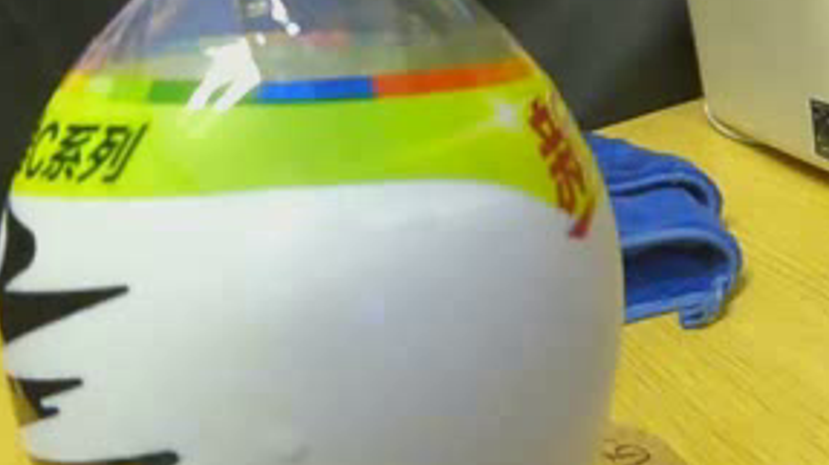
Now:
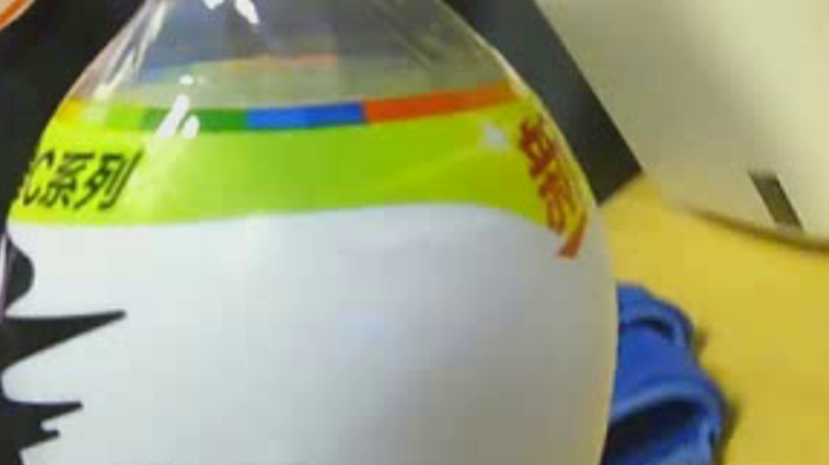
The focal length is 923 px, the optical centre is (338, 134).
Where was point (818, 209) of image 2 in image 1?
out of view
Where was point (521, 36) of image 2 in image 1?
out of view
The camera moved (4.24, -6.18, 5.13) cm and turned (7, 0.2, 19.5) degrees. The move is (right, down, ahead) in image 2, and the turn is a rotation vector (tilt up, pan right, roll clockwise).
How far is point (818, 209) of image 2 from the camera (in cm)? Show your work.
In image 1: out of view, so can't triangulate
Estimated depth ≈ 33.0 cm
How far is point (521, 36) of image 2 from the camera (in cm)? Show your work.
In image 1: out of view, so can't triangulate
Estimated depth ≈ 62.2 cm
